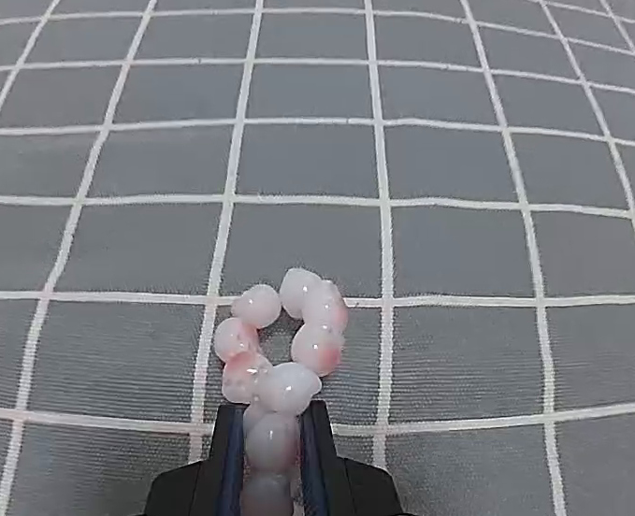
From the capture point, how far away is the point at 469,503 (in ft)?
0.446

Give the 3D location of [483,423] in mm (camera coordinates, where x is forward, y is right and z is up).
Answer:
(148, 46, -45)

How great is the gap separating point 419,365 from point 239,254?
0.062 metres

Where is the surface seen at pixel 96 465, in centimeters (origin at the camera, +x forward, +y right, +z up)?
(13.2, -5.6, -5.3)

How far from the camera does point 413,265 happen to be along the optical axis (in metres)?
0.174

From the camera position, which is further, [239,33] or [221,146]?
[239,33]

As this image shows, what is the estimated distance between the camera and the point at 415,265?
17.4cm

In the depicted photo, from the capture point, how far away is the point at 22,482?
0.417ft

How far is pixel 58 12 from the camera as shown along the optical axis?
0.237 m

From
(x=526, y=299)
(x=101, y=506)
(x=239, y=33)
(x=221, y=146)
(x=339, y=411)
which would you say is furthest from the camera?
(x=239, y=33)

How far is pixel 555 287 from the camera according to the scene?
174 millimetres

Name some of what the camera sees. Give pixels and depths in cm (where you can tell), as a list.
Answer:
- pink-and-white bead bracelet (282,339)
- grey checked bedspread (180,97): 20.7 cm

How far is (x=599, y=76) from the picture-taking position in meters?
0.242

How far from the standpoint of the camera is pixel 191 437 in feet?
0.457

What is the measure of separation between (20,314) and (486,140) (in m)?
0.172

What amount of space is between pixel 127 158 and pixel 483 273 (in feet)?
0.406

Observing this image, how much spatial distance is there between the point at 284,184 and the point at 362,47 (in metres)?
0.085

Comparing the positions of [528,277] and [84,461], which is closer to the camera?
[84,461]
